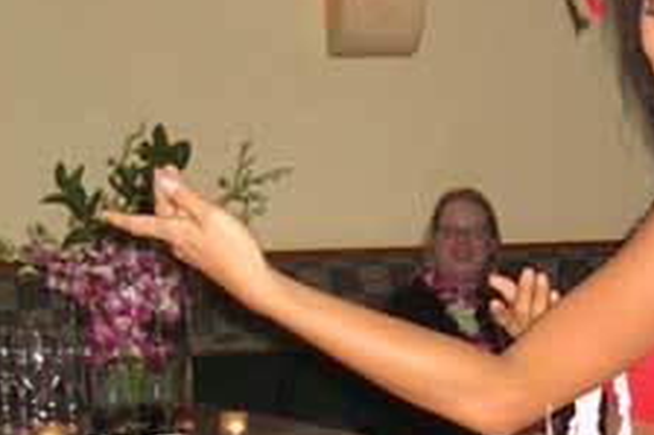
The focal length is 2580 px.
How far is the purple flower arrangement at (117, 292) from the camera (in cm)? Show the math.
Edges: (36, 275), (182, 275)
True size ≈ 26.3 cm
Apparent size = 182 − 36 = 146 px
Depth = focal length × true size / apparent size = 2580 × 26.3 / 146 = 464.8 cm
